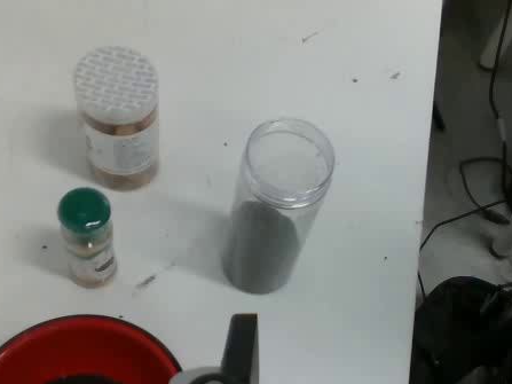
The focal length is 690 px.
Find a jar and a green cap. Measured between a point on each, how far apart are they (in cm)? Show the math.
Jar: at (117, 85), depth ~ 53.8 cm
Green cap: at (84, 210), depth ~ 50.6 cm
Gap in the image plane ~ 10.0 cm
Depth gap = 53.8 - 50.6 = 3.2 cm
Total distance = sqrt(gap in the image plane**2 + depth gap**2) = sqrt(10.0**2 + 3.2**2) = 10.5 cm
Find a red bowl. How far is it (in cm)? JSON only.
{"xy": [71, 345], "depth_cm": 52.5}
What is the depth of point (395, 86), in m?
0.732
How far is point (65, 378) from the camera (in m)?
0.539
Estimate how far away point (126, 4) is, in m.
0.718
